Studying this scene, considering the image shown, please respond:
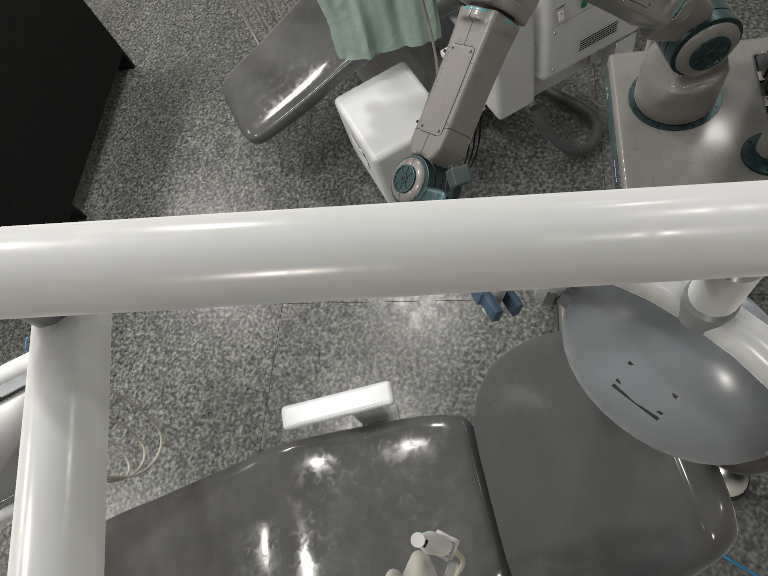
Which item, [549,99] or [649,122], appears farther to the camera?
[549,99]

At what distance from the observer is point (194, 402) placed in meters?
2.174

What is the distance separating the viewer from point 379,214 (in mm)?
332

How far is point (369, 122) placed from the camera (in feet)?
6.748

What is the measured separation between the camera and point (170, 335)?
7.605ft

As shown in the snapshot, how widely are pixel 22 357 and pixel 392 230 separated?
1241mm

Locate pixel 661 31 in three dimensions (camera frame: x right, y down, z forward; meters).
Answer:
(0.436, -0.403, 0.930)

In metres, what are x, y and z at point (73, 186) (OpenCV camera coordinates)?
(-1.365, -0.446, 2.603)

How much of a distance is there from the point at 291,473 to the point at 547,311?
105.1 centimetres

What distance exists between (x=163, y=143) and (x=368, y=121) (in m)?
1.212

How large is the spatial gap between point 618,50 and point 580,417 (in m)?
1.509

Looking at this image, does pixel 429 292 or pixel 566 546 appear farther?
pixel 566 546

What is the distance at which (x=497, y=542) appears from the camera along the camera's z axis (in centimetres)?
127.2

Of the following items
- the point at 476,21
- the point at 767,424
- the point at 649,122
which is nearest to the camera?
the point at 767,424

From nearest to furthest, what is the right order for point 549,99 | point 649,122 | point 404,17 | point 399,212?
point 399,212 → point 649,122 → point 404,17 → point 549,99

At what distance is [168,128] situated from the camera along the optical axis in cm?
280.4

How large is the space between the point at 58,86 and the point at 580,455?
2.575 metres

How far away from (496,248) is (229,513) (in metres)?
1.347

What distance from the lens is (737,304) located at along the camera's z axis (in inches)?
15.61

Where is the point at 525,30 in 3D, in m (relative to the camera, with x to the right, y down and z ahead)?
(0.425, -0.773, 1.776)

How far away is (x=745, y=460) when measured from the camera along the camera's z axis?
53.6cm

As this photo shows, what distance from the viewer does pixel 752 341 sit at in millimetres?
416

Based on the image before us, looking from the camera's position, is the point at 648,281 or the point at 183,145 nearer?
the point at 648,281
